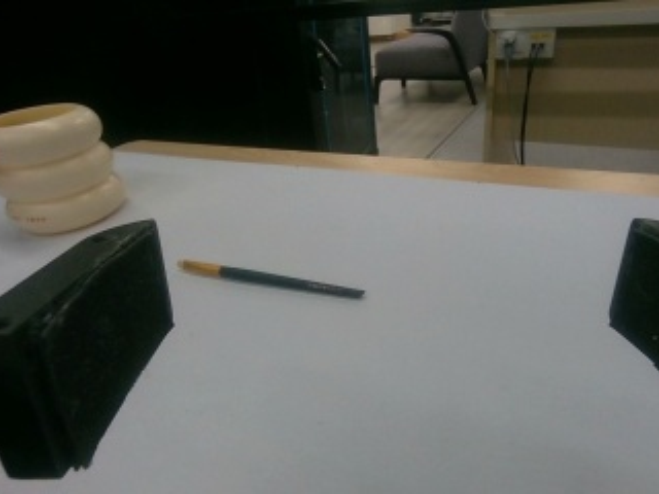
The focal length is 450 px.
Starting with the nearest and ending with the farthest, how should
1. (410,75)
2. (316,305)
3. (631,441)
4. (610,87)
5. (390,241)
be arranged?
1. (631,441)
2. (316,305)
3. (390,241)
4. (610,87)
5. (410,75)

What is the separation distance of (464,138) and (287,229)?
2.545 metres

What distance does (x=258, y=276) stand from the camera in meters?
0.315

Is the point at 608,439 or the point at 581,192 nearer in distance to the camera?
the point at 608,439

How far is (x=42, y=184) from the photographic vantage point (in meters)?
0.398

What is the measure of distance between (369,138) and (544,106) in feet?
3.169

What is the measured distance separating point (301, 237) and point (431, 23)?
11.689 ft

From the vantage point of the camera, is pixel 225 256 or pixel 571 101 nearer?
pixel 225 256

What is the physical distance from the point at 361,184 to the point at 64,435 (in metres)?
0.394

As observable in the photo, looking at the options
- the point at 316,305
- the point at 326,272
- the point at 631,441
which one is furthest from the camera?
the point at 326,272

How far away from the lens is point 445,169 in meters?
0.501

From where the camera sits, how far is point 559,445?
179 mm

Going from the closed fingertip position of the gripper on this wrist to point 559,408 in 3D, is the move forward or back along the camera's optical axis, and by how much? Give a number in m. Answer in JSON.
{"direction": "forward", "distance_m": 0.081}

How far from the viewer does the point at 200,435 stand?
0.699 ft

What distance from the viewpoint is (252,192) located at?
46.0 cm

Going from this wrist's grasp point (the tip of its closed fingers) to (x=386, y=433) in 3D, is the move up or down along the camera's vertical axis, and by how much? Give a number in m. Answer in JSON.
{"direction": "down", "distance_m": 0.077}

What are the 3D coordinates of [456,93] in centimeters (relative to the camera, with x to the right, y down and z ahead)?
(106.4, -128.6, 368.3)

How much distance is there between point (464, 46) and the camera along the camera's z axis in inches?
129.93

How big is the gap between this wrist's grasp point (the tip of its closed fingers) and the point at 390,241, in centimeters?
23.0

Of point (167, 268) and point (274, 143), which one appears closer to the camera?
point (167, 268)

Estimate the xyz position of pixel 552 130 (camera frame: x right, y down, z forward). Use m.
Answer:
(0.752, -0.391, 1.455)

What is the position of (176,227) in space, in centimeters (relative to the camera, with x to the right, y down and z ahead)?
(-13.7, -1.8, 41.2)

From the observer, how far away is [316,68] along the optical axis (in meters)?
1.649

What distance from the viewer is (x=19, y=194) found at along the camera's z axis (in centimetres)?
40.3

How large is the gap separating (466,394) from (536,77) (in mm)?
1469

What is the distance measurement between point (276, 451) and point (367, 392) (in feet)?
0.165

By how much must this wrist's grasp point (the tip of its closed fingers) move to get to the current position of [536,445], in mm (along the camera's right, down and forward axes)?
(70, 76, 69)
